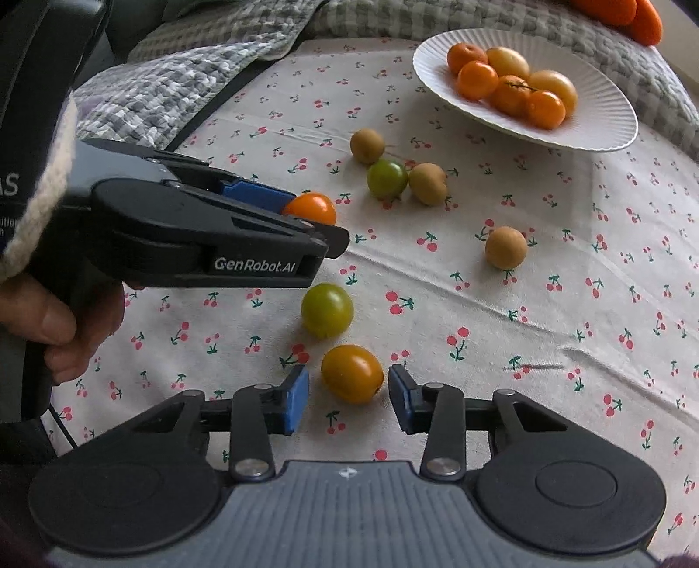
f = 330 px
Query: Has the duller yellow-orange tomato at column 351, row 372 got more than 20 cm of space between it and the camera? (yes/no)
Result: no
Query: How much distance separates the camera from point column 444, row 60 in cm?
Result: 23.6
Query: which of point column 422, row 209 and point column 475, row 315 does the camera see from farther away
Result: point column 422, row 209
Query: Depth of point column 508, row 431 from the viewer in cm?
Result: 6.7
Query: what is distance of point column 424, row 315 to the camera
I need it in cm.
Result: 18.0
Query: How far off is point column 615, row 278 from whoever took this picture in cm?
Result: 16.5
Query: distance from camera to point column 278, row 407 in cm?
Result: 9.6
